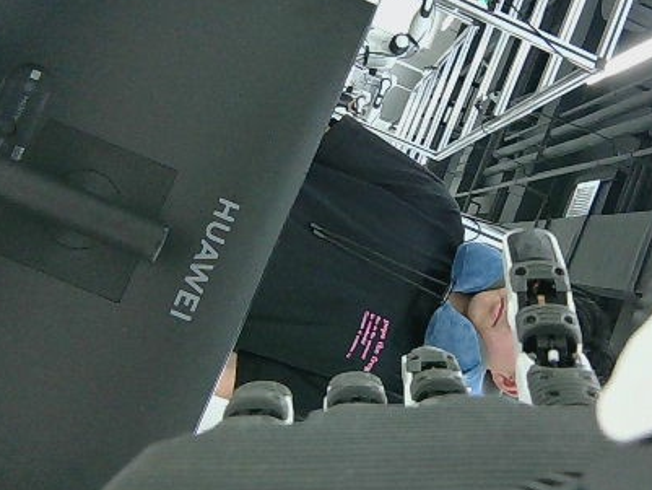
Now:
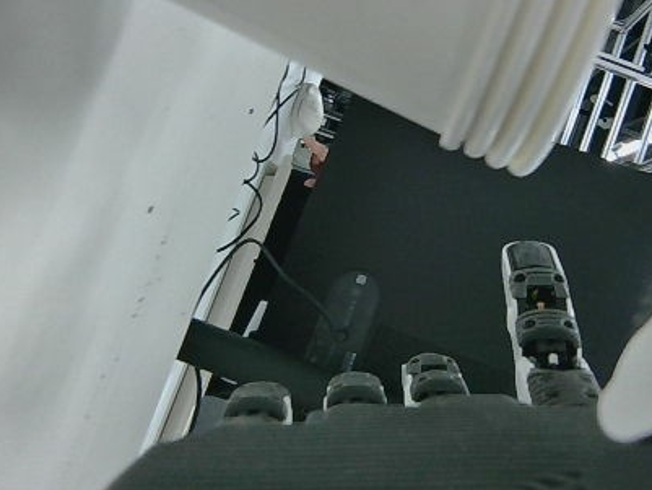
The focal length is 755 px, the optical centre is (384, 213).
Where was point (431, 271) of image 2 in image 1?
[107, 68]
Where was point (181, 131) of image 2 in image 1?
out of view
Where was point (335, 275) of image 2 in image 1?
[10, 69]
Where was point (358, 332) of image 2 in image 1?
[27, 126]
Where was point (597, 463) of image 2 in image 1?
on the gripper
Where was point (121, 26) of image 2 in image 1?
out of view
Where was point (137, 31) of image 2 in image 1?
out of view
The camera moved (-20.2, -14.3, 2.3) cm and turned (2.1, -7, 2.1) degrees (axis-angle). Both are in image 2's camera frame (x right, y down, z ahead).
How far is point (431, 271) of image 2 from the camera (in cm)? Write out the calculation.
Same point in image 1: (107, 68)
Lens distortion: small
Without the rotation = (107, 68) rotated by (-2.1, 7, -2.1) degrees = (205, 109)
Disparity in x = 205 − 431 = -226 px
Pixels from centre = 205 − 384 = -179 px
Depth = (focal length × move right − pixels from centre × move ahead) / disparity = (755 × (-20.2) − (-179) × 2.3) / (-226) = (-15251 − (-411.7)) / (-226) = -14839.3 / (-226) = 65.7 cm
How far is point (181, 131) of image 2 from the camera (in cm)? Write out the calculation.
Same point in image 1: out of view, so can't triangulate
Depth ≈ 32.2 cm
